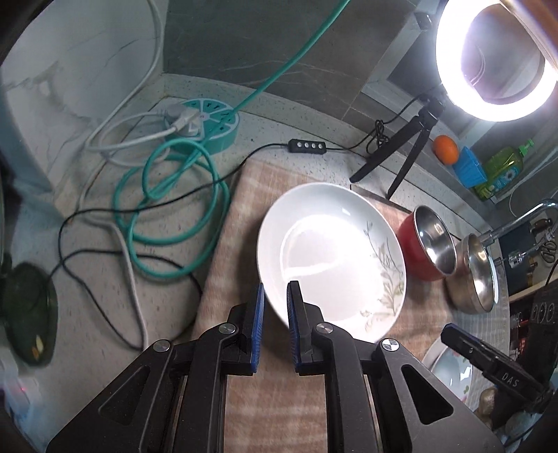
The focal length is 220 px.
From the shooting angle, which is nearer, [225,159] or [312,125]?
[225,159]

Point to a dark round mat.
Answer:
[27, 307]

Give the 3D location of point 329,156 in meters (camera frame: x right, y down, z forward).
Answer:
(0.098, -0.135, 0.364)

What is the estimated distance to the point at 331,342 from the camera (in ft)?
0.23

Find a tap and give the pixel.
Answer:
(515,223)

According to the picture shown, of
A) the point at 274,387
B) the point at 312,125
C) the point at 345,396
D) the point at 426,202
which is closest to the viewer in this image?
the point at 345,396

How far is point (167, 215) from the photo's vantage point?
229 mm

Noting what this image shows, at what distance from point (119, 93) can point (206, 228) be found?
9.74 inches

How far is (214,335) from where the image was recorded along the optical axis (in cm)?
7.4

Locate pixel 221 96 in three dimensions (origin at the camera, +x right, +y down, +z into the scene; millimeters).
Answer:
(-97, -245, 324)

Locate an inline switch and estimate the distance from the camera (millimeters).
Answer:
[307,144], 335 millimeters

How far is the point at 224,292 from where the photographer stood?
7.09 inches

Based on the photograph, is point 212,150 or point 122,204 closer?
point 122,204

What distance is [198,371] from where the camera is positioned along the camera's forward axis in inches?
2.14

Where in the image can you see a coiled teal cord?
(167,216)

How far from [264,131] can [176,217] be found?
0.21m

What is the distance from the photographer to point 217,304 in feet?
0.57

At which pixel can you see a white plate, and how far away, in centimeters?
[331, 258], 23.4 centimeters

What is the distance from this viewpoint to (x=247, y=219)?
21.9 cm

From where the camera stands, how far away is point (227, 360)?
0.07 metres

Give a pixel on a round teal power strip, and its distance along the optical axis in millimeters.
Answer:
(206, 122), 273 millimeters

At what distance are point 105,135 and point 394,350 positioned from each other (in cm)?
34.7

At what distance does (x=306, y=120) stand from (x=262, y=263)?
30.0 cm
